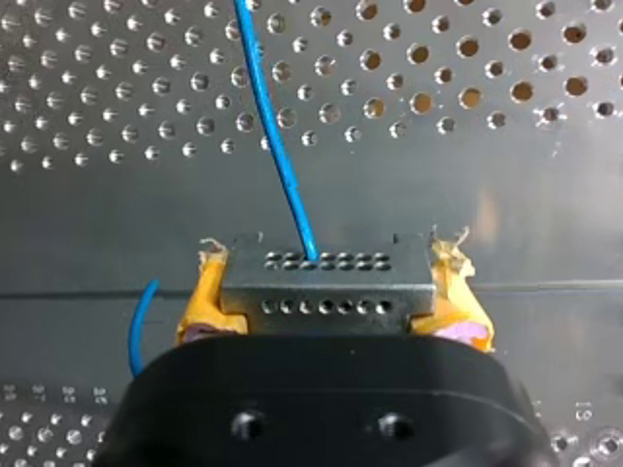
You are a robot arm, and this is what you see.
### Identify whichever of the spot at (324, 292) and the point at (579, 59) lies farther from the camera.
the point at (579, 59)

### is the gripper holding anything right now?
yes, it has a grey metal piece with rows of small holes between its yellow-wrapped fingers.

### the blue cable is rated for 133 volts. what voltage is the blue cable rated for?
133 volts

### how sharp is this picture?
it's a bit soft and low-res, though the main shapes and holes are still easy to make out.

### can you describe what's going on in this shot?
a black gripper with worn yellow-covered fingers is holding a grey metal piece with rows of holes in front of a perforated metal surface. a thin blue cable runs from the top of the view down to the piece, and another bit of blue shows at the left.

